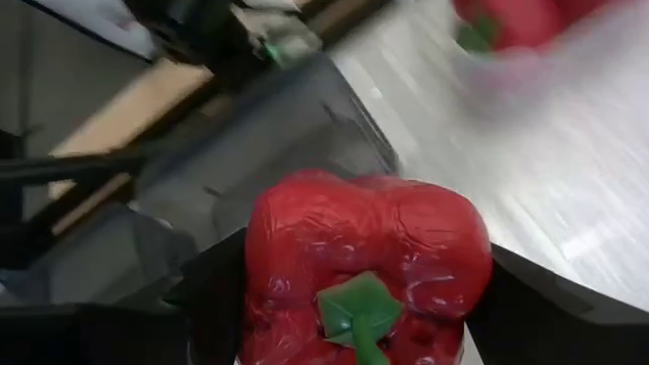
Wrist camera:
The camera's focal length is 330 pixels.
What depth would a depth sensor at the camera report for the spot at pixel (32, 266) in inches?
15.8 inches.

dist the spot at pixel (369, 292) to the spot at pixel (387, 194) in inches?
0.9 inches.

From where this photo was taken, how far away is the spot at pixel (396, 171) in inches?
10.9 inches.

